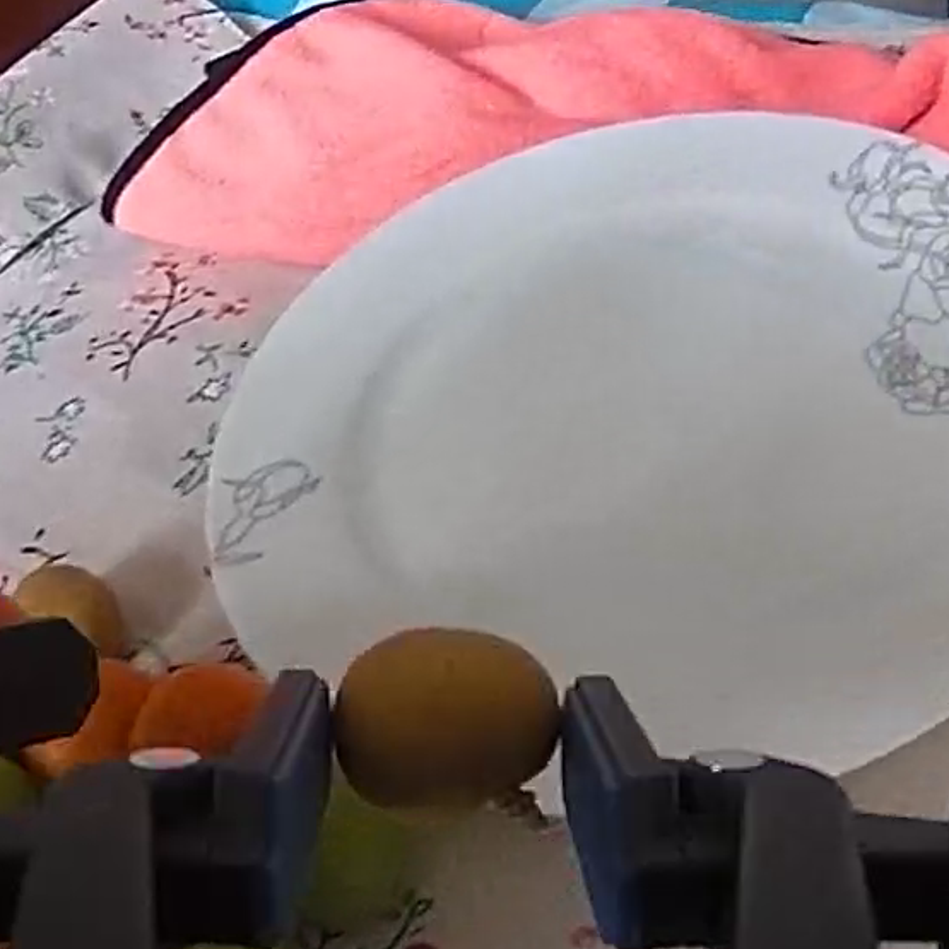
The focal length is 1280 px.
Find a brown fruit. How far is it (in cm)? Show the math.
Position in the image: (442, 717)
Endpoints: (446, 630), (446, 807)
Size in pixels = 807 - 630 = 177 px
Physical size ~ 2.0 cm
Distance from the camera = focal length * physical size / size in pixels = 1280 * 2.0 / 177 = 14.5 cm
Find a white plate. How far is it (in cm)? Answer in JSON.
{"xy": [756, 416], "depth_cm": 27.3}
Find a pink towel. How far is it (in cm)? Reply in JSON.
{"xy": [356, 106], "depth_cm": 38.4}
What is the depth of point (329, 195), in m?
0.370
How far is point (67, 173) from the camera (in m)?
0.460
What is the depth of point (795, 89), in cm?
34.2
